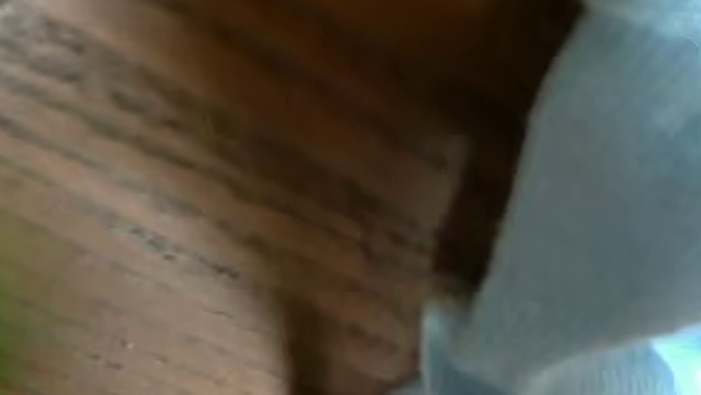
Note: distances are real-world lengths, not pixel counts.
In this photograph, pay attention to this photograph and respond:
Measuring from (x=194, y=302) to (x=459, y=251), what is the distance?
2.5 cm

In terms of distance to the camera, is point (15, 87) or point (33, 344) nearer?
point (15, 87)

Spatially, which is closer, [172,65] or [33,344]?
[172,65]

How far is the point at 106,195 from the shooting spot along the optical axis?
0.06 m

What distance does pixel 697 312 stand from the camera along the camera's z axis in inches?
2.44

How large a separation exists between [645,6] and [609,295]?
0.081ft

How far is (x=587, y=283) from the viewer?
0.210 ft

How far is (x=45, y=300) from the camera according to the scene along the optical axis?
75 millimetres

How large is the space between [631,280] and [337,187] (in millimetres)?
24

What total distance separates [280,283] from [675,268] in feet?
0.11

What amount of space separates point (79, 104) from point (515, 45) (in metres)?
0.03

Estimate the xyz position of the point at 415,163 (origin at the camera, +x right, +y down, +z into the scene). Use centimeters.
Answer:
(0.5, -0.3, 6.1)

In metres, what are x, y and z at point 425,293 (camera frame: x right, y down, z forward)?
(0.007, 0.009, 0.073)

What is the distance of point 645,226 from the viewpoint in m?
0.06

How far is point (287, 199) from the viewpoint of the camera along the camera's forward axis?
0.210 ft

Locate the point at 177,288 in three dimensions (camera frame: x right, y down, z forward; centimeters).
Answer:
(-1.6, 0.8, 7.3)

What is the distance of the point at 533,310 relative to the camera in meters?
0.07

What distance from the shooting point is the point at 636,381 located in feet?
0.25

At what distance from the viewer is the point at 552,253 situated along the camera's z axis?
6.4 centimetres
